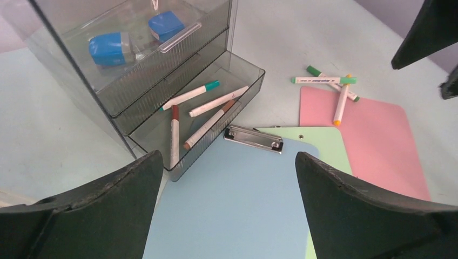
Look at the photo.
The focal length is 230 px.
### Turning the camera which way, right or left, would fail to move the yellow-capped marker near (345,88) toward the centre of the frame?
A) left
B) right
A) left

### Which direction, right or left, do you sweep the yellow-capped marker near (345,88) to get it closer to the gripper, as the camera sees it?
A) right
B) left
B) left

